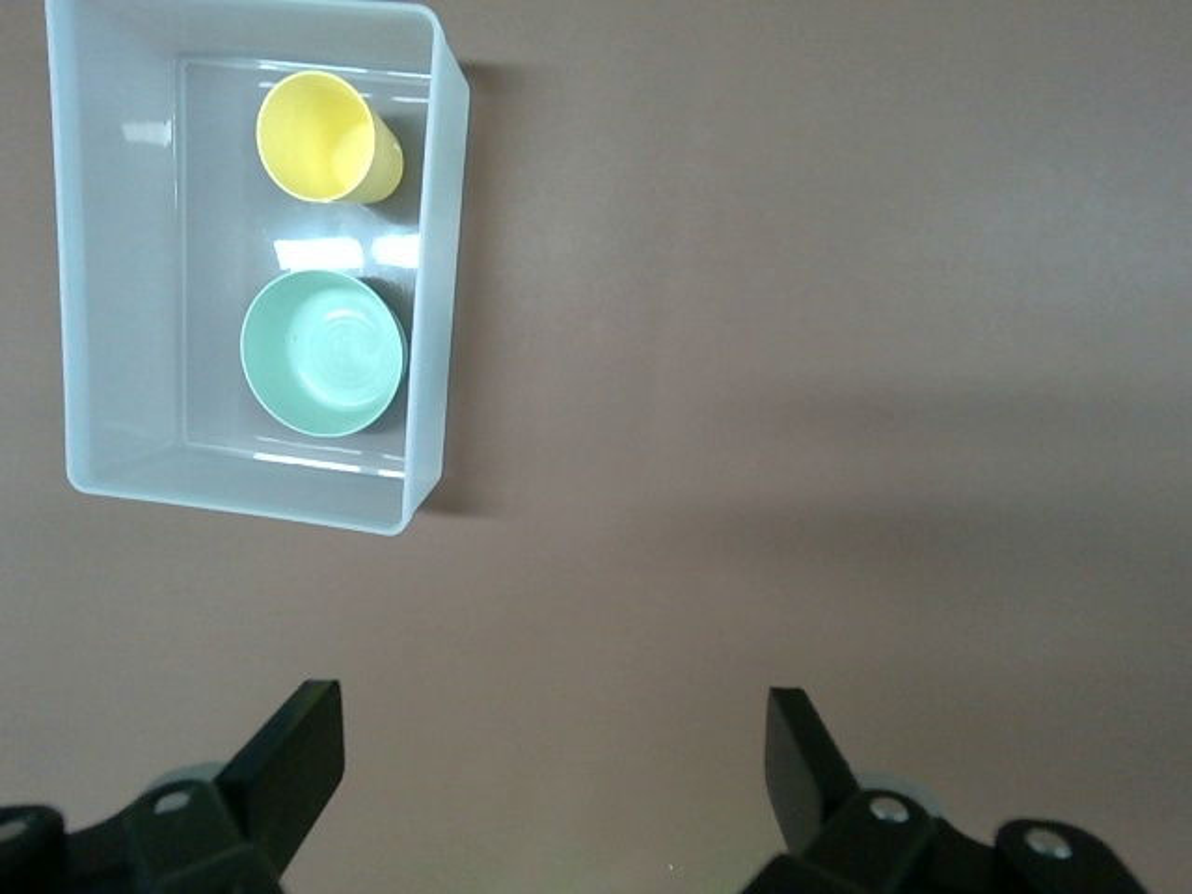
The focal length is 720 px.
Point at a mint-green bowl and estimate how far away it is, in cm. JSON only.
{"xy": [321, 352], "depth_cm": 55.8}
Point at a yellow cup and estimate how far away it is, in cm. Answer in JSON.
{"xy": [326, 140], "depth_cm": 51.3}
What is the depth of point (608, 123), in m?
0.51
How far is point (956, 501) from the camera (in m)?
0.54
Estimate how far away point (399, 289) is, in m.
0.55
